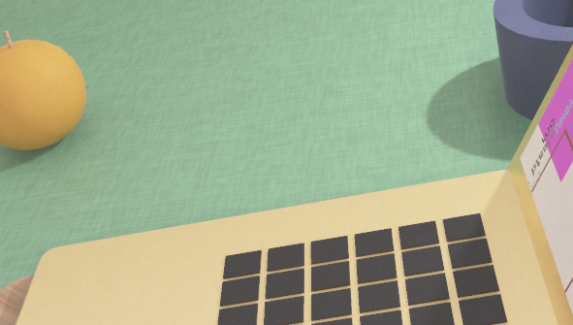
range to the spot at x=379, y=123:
59.1 centimetres.
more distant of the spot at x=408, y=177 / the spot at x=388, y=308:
The spot at x=408, y=177.
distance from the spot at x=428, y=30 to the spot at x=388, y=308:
29.1 centimetres.
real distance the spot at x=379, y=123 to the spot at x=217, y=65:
15.3 centimetres.
